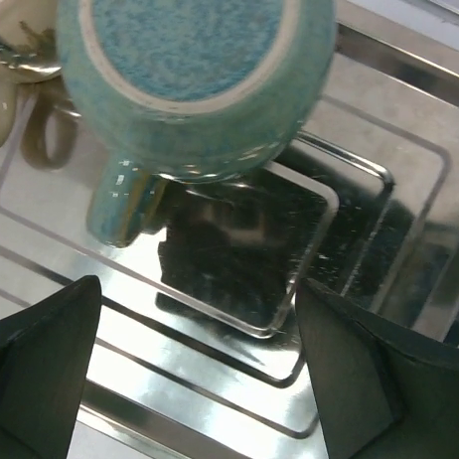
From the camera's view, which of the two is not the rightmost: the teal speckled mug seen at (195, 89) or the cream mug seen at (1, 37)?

The cream mug.

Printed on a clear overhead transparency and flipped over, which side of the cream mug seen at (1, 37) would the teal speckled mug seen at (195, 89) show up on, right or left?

Left.

